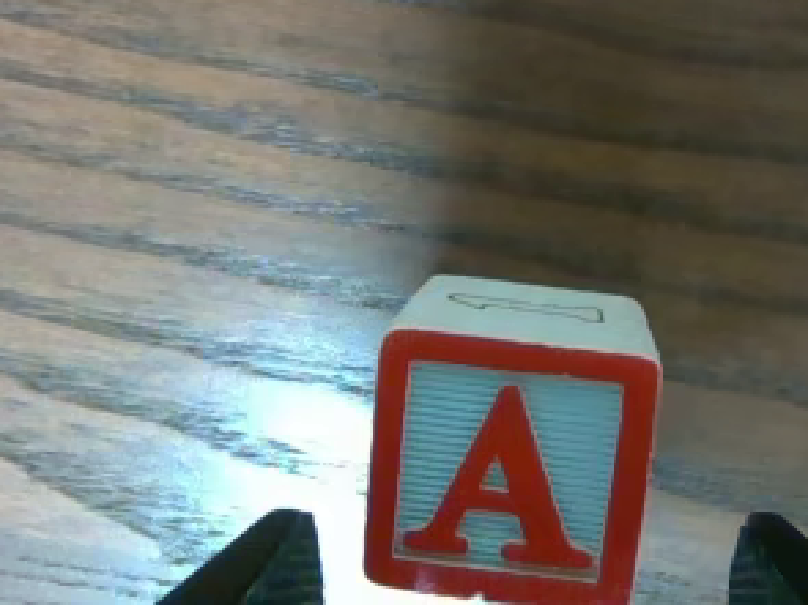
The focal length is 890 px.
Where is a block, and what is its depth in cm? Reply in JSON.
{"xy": [519, 379], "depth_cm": 9.1}
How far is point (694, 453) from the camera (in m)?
0.124
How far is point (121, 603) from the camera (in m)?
0.132
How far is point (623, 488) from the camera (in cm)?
9.3
